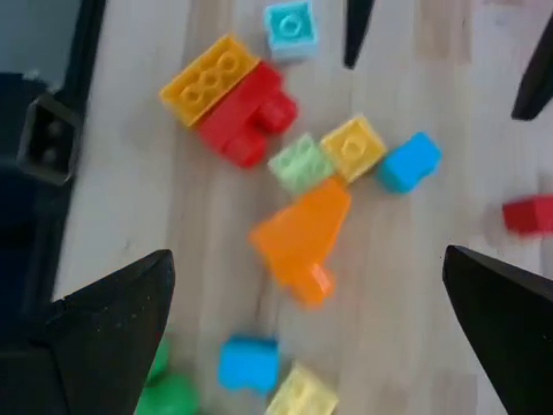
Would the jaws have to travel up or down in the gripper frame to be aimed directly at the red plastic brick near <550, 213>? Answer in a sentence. In the gripper's frame, the vertical direction toward the red plastic brick near <550, 213> is down.
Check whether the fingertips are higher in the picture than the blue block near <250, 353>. Yes.
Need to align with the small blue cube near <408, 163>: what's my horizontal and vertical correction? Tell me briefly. 6.5 cm right and 0.0 cm up.
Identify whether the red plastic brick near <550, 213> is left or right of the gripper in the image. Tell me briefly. right
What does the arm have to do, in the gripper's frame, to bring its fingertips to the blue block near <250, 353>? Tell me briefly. About 2.9 cm left, 9.3 cm down and 6.9 cm forward.
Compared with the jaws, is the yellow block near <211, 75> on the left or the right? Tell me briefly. Confirmed: left.
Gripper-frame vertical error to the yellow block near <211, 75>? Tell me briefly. Looks like 4.9 cm up.
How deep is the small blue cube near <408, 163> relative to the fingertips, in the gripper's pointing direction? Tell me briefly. About 12.5 cm, forward only.
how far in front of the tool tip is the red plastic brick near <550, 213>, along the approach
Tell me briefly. About 11.0 cm along the axis.
